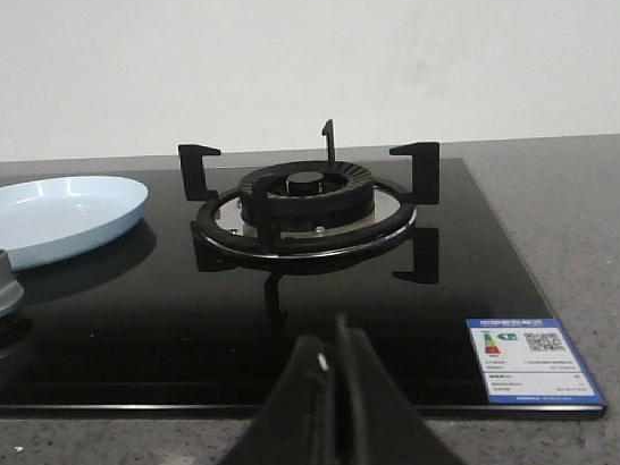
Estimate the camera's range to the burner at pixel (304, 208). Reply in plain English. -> The burner at pixel (304, 208) appears at a camera distance of 40.6 centimeters.
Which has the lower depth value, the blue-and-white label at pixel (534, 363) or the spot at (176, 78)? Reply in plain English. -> When the blue-and-white label at pixel (534, 363) and the spot at (176, 78) are compared by distance to the camera, the closer is the blue-and-white label at pixel (534, 363).
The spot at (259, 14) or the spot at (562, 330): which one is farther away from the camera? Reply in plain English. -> Of the spot at (259, 14) and the spot at (562, 330), the more distant from the viewpoint is the spot at (259, 14).
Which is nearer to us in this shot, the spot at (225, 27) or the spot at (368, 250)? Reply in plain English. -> Of the spot at (225, 27) and the spot at (368, 250), the one in front from the camera's view is the spot at (368, 250).
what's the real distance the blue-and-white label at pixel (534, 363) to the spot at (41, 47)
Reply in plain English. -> The distance of the blue-and-white label at pixel (534, 363) from the spot at (41, 47) is about 69.4 centimeters.
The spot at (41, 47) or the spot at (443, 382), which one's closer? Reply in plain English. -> Comparing the spot at (443, 382) and the spot at (41, 47), the smaller distance from the camera belongs to the spot at (443, 382).
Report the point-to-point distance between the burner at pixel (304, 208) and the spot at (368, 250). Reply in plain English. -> The straight-line distance between the burner at pixel (304, 208) and the spot at (368, 250) is 5.7 centimeters.
